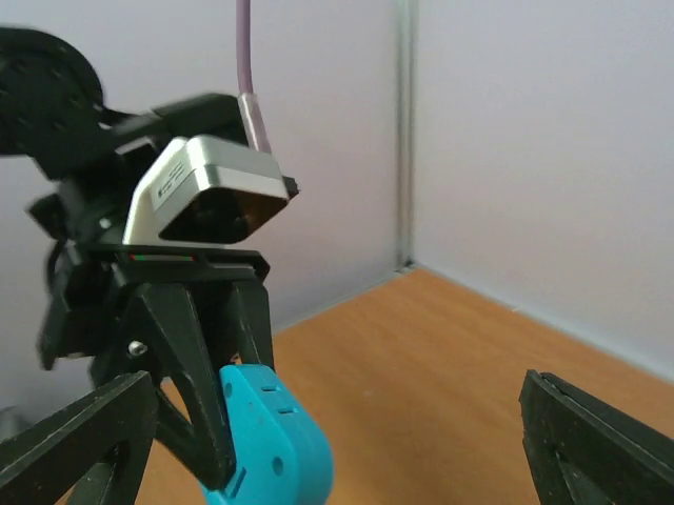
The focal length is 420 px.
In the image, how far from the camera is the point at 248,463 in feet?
0.461

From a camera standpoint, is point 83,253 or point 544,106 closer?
point 83,253

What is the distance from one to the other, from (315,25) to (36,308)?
55.6 cm

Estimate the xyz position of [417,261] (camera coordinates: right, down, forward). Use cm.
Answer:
(18.3, 2.6, 90.7)

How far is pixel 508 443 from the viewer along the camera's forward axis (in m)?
0.467

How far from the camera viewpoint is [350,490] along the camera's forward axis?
0.427 meters

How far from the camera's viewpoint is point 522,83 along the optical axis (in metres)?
0.589

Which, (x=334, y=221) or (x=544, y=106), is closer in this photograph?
(x=544, y=106)

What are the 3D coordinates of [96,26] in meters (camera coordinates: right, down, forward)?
(-0.273, -0.256, 0.470)

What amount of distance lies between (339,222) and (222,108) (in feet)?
1.728

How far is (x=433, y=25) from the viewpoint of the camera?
681mm

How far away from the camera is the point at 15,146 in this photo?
0.196 m

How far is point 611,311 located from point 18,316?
80.7 centimetres

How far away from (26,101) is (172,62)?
1.244 ft

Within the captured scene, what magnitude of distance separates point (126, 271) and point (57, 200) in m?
0.113

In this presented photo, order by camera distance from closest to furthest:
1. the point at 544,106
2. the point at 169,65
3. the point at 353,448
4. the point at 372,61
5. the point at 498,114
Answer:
1. the point at 353,448
2. the point at 169,65
3. the point at 544,106
4. the point at 498,114
5. the point at 372,61

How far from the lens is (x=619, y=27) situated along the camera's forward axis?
0.473m

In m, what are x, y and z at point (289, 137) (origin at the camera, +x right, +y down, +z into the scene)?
(-0.071, -0.178, 0.657)

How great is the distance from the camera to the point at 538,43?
1.813 feet

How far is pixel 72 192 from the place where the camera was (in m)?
0.229

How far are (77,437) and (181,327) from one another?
0.096 metres

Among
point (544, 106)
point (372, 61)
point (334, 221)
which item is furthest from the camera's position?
point (334, 221)

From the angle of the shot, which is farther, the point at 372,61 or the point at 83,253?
the point at 372,61
